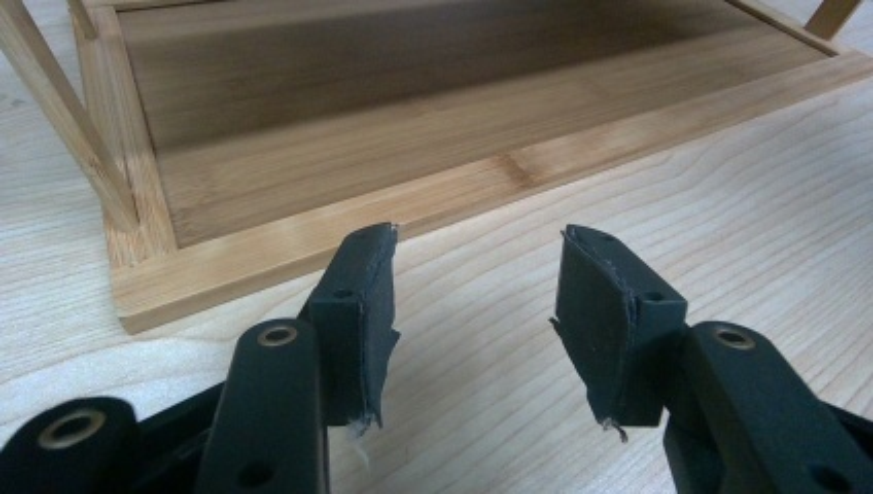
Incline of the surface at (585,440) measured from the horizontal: 0°
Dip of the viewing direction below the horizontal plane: 51°
